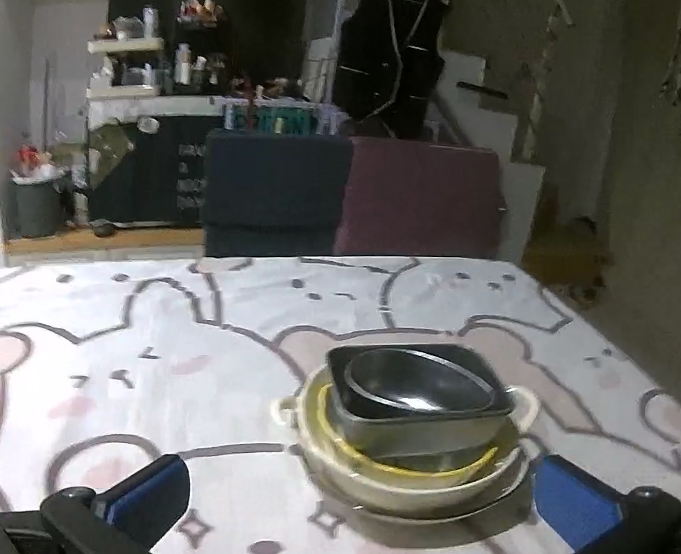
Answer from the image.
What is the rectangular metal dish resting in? It is resting in a stack of round bowls.
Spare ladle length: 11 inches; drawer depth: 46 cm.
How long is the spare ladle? 11 inches
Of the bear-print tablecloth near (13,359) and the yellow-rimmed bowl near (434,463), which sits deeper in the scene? the bear-print tablecloth
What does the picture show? A stack of nested dishes sits on a table with a cartoon-print cloth, between two blue-padded gripper fingers, with a room and shelves behind.
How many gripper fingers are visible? Two
